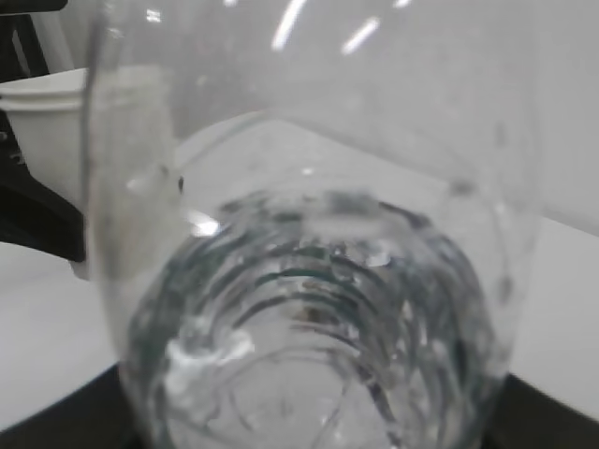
- camera-to-point at column 486, row 106 distance: 50.0 cm.
- the point at column 449, row 46 depth (from camera): 49.1 cm.
- the point at column 519, row 30 depth estimate: 47.7 cm.
- lens-to-point at column 488, row 208 distance: 50.7 cm.
- measured depth of the point at column 50, row 358: 40.4 cm.
- depth at the point at column 481, row 177: 51.1 cm.
- the point at column 465, row 36 distance from viewpoint: 48.7 cm.
